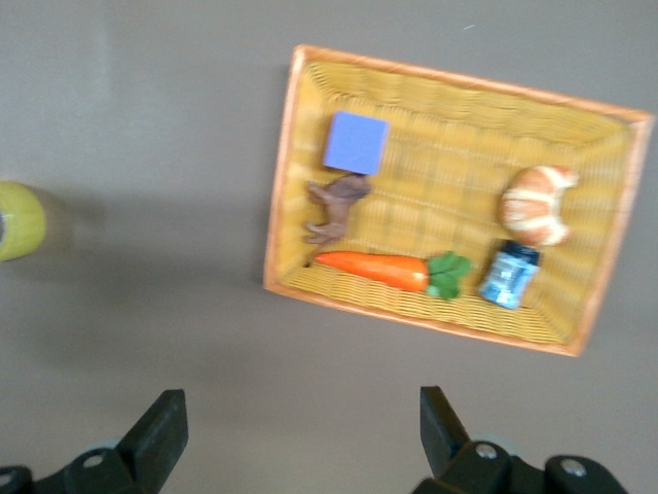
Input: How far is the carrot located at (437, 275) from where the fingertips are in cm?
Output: 36.4
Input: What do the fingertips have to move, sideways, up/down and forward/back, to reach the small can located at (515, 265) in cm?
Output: right by 23.4, up by 0.4 and forward by 31.1
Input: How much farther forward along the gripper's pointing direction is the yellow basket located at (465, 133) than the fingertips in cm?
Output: 34.9
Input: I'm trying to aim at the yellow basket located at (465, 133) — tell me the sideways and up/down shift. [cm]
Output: right by 18.0 and up by 16.4
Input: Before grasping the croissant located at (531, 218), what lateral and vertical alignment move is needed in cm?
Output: right by 24.7 and up by 6.0
